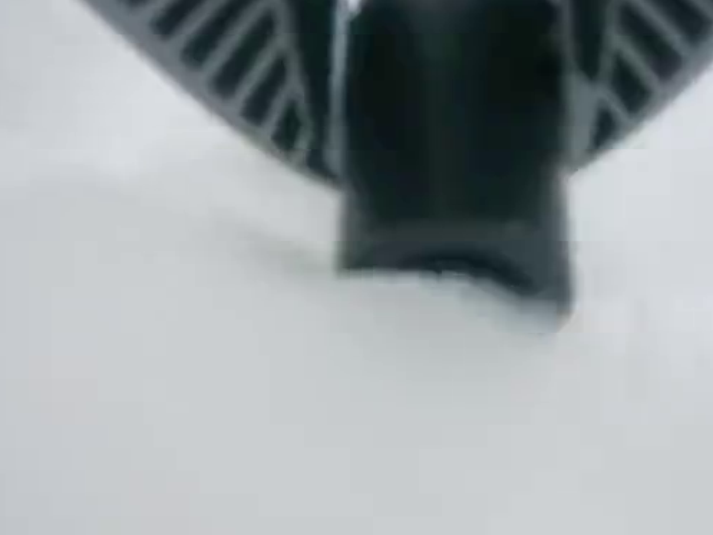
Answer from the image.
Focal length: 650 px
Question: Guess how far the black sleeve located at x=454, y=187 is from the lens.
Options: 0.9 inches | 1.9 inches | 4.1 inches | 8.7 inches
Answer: 4.1 inches

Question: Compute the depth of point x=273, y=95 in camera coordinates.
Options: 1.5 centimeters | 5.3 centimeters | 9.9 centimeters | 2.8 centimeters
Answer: 9.9 centimeters

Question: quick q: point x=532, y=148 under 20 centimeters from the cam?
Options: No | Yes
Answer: Yes

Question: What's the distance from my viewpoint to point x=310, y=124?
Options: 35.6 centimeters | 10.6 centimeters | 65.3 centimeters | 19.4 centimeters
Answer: 10.6 centimeters

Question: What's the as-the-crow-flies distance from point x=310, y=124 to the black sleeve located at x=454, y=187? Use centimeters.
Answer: 2.5 centimeters

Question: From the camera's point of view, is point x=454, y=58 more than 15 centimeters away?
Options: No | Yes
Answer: No

